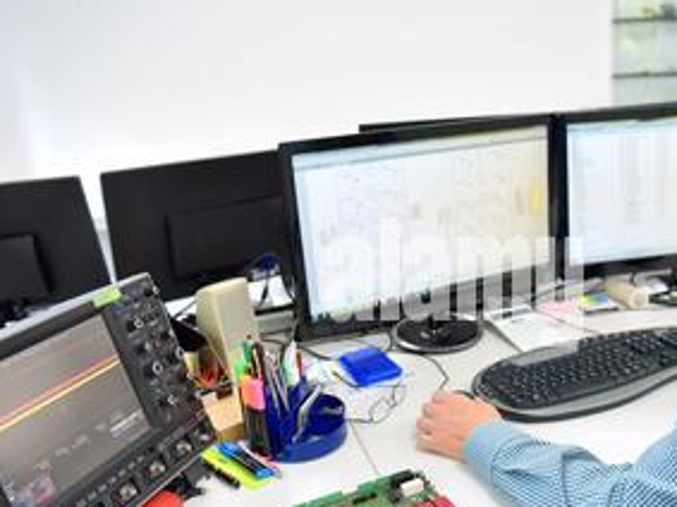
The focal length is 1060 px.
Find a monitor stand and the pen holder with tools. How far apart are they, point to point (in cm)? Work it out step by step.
Monitor stand: pixel (436, 336), depth ≈ 204.9 cm
Pen holder with tools: pixel (305, 424), depth ≈ 163.3 cm
Difference in the image plane ≈ 23.3 cm
Depth difference = 204.9 − 163.3 = 41.6 cm
Distance = √(difference in the image plane² + depth difference²) = √(23.3² + 41.6²) = 47.7 cm
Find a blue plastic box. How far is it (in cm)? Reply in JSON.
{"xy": [369, 367], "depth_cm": 190.3}
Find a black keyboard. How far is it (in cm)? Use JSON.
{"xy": [594, 371], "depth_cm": 178.6}
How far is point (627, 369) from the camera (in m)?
1.794
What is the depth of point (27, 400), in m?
1.350
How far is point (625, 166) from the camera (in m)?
2.073
